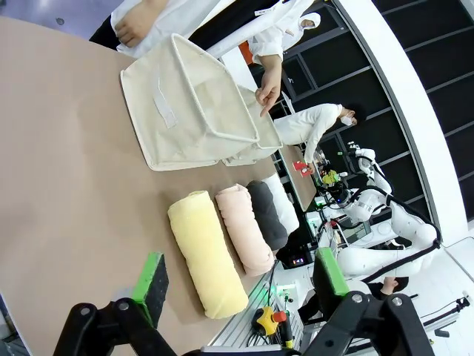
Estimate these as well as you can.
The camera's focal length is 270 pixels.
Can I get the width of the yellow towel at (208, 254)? 2.9 inches
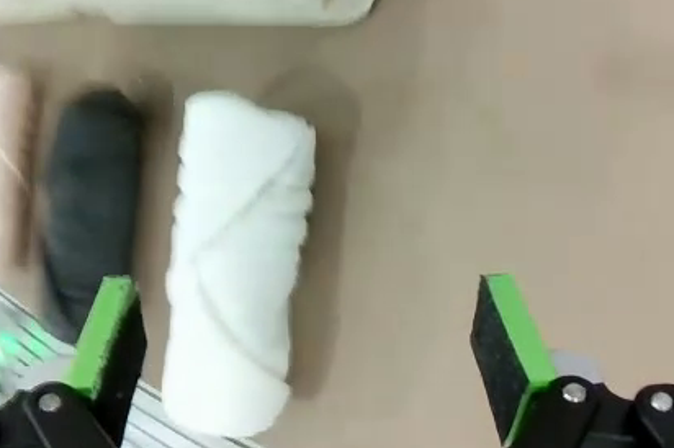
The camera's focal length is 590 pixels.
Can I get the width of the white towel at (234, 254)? 3.1 inches
